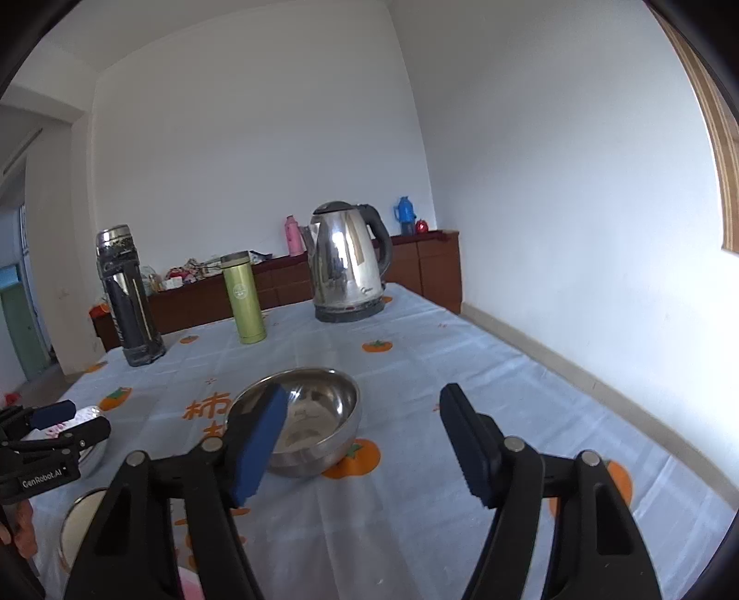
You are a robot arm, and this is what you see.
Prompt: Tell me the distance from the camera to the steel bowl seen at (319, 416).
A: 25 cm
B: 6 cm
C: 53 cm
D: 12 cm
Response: A: 25 cm

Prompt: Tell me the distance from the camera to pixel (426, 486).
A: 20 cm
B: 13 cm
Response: A: 20 cm

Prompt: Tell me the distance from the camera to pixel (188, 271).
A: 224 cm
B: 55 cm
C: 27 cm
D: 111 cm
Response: A: 224 cm

